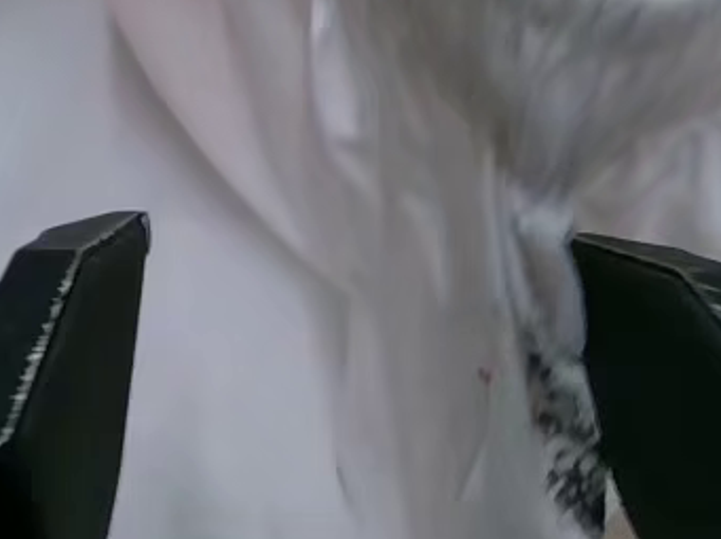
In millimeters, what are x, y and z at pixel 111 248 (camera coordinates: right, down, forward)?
(-25, -2, 81)

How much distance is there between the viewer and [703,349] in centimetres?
7.4

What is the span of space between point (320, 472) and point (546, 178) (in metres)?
0.121

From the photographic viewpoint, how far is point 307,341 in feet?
0.683

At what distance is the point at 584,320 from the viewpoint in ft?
0.294

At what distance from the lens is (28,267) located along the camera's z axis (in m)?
0.073

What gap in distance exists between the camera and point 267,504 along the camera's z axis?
0.623ft

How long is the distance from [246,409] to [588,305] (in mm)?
124

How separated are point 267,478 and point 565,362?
11.7cm

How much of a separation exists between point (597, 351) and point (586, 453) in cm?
1.1

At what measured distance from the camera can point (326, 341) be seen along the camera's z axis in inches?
8.21

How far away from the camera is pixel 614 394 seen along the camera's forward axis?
8.8 centimetres

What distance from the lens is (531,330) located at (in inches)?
3.62

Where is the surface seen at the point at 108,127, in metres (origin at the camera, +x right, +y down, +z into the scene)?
(-0.069, -0.039, 0.222)

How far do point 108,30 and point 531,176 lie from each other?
18.2 centimetres

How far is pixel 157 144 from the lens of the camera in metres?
0.222

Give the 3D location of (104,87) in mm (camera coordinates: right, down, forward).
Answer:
(-73, -52, 228)
